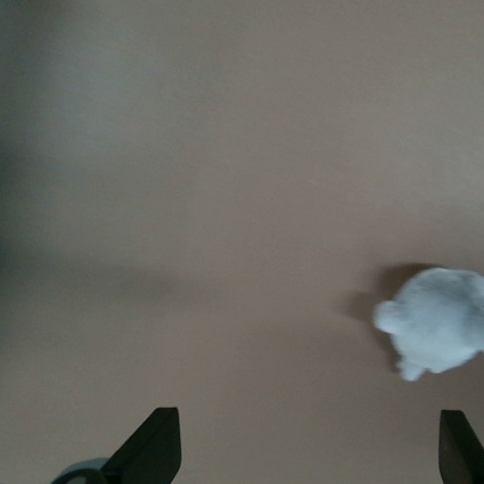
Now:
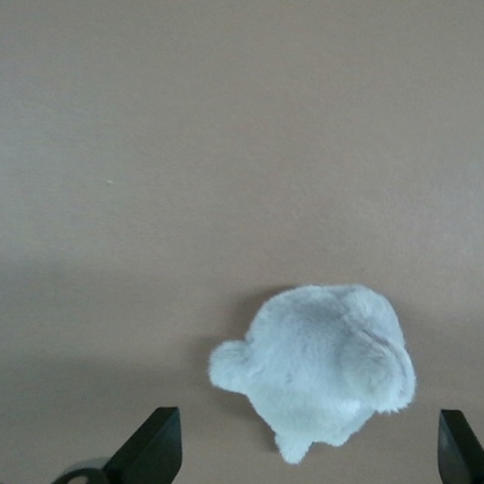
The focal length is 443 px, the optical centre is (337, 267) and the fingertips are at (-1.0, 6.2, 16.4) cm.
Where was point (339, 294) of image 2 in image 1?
[464, 278]
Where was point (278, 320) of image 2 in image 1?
[426, 292]
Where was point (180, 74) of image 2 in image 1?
[366, 106]
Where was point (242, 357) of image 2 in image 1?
[397, 312]
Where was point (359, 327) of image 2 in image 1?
[481, 303]
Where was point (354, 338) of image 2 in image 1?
[479, 311]
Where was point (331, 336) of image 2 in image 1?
[462, 308]
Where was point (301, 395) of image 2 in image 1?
[438, 341]
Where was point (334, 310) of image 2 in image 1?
[463, 290]
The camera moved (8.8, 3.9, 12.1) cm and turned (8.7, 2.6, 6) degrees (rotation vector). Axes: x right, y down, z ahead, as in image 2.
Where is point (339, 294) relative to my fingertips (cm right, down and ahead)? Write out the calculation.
In image 1: (464, 278)
Lens distortion: small
Without the rotation = (464, 278) rotated by (-8.7, -2.6, -6) degrees = (448, 333)
Shift in x = 448 − 339 = 109 px
Pixels from centre = 448 − 337 = 111 px
Depth = (focal length × move right − pixels from centre × move ahead) / shift = (443 × 8.8 − 111 × 12.1) / 109 = (3898.4 − 1343.1) / 109 = 2555.3 / 109 = 23.4 cm
Right of the camera = (x − centre x) × depth / focal length = (339 − 337) × 23.4 / 443 = 0.1 cm
Down from the camera = (y − centre y) × depth / focal length = (294 − 267) × 23.4 / 443 = 1.4 cm
Offset = (right, down, depth) − fingertips = (0.1, 1.4, 23.4) − (-1.0, 6.2, 16.4) = (1.1, -4.8, 7.0) cm
Would closing now pinch that exact spot? no
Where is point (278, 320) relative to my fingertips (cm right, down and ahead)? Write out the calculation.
In image 1: (426, 292)
Lens distortion: small
Without the rotation = (426, 292) rotated by (-8.7, -2.6, -6) degrees = (412, 351)
Shift in x = 412 − 278 = 134 px
Pixels from centre = 412 − 337 = 75 px
Depth = (focal length × move right − pixels from centre × move ahead) / shift = (443 × 8.8 − 75 × 12.1) / 134 = (3898.4 − 907.5) / 134 = 2990.9 / 134 = 22.3 cm
Right of the camera = (x − centre x) × depth / focal length = (278 − 337) × 22.3 / 443 = -3.0 cm
Down from the camera = (y − centre y) × depth / focal length = (320 − 267) × 22.3 / 443 = 2.7 cm
Offset = (right, down, depth) − fingertips = (-3.0, 2.7, 22.3) − (-1.0, 6.2, 16.4) = (-2.0, -3.5, 5.9) cm
Would closing now pinch that exact spot? no
